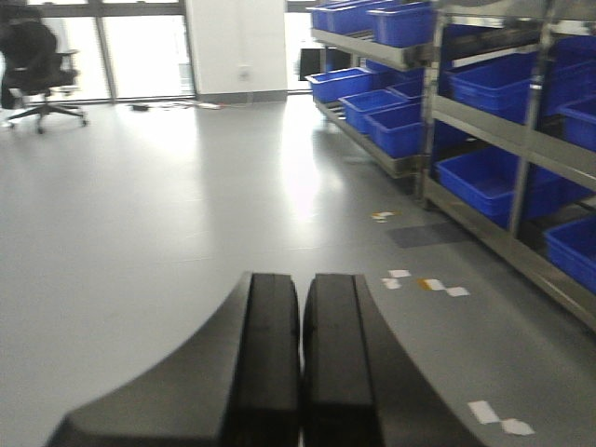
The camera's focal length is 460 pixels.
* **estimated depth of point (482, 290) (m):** 1.67
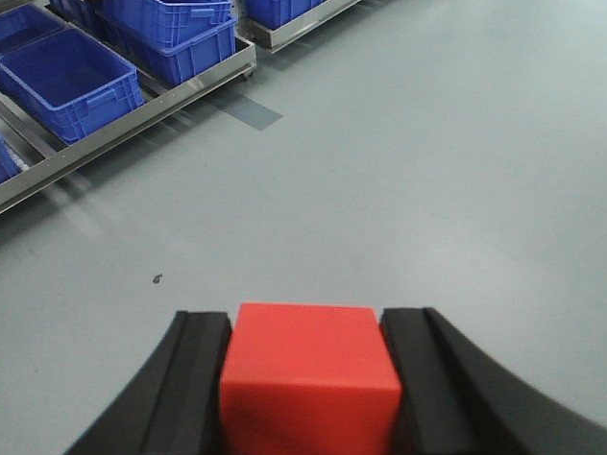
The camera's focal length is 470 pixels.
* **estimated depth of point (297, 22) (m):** 2.10
